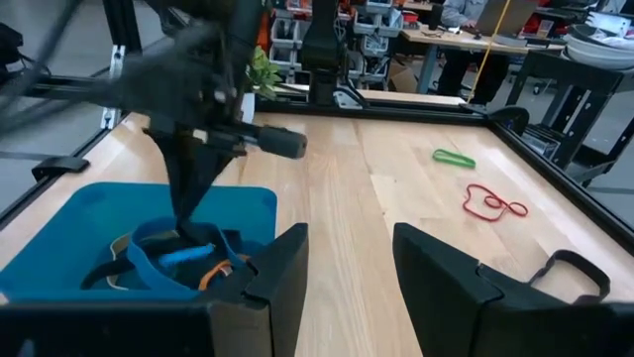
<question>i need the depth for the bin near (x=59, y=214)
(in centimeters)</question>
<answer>It's 26.7cm away.</answer>
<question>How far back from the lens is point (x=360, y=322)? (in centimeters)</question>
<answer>28.2cm from the camera.</answer>
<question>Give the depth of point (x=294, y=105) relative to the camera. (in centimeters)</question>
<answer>The camera is 63.9cm from point (x=294, y=105).</answer>
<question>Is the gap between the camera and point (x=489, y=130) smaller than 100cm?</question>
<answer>Yes.</answer>
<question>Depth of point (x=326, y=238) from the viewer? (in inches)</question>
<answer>Point (x=326, y=238) sits about 14.4in away.</answer>
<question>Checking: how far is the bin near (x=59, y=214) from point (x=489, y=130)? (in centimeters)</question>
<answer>Close to 71.3cm.</answer>
